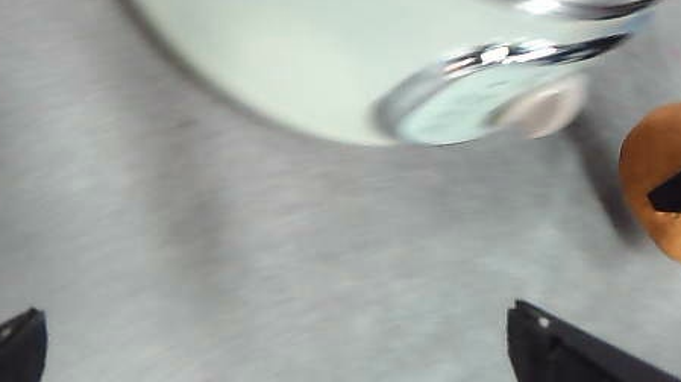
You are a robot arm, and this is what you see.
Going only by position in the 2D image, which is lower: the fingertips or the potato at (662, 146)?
The fingertips.
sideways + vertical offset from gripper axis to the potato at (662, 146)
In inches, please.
Right 7.7 inches, down 1.3 inches.
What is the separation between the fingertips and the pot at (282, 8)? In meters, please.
0.135 meters.
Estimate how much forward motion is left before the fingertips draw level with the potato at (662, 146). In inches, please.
8.9 inches.
